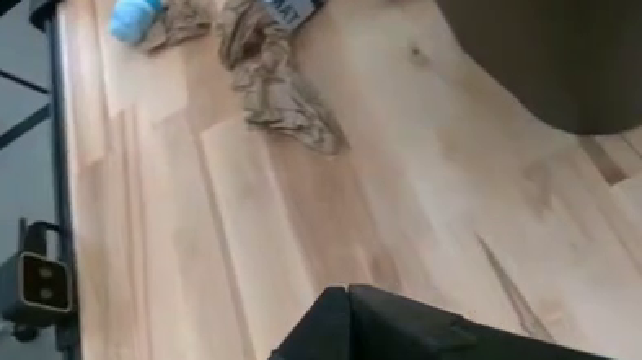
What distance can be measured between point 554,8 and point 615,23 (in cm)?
2.4

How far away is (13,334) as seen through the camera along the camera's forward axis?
1461 millimetres

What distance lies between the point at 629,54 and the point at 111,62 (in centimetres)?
44.5

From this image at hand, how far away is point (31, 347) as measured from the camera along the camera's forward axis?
1.41 metres

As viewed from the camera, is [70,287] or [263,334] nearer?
[263,334]

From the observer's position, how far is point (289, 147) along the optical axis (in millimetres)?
378

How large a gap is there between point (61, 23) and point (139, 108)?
0.21 metres

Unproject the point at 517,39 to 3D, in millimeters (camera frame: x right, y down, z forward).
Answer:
(87, -62, 242)

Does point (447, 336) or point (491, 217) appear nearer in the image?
point (447, 336)

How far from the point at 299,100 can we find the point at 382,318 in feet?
1.05

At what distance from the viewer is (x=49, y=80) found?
21.62 inches

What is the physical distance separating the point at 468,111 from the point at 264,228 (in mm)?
152

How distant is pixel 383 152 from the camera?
344mm

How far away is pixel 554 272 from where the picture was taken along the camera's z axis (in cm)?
27.3

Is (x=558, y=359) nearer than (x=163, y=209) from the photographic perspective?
Yes

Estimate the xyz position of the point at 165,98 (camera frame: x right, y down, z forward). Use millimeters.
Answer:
(-136, -70, 457)

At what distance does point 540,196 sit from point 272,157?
179 millimetres

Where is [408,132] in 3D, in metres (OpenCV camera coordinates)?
(0.055, -0.030, 0.343)

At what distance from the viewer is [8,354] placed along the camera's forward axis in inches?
56.50

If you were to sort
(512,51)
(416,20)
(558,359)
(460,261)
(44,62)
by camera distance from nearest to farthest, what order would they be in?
(558,359), (512,51), (460,261), (416,20), (44,62)

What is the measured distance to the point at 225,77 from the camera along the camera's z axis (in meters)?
0.44

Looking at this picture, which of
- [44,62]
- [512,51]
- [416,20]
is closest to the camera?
[512,51]

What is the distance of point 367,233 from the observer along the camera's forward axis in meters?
0.33
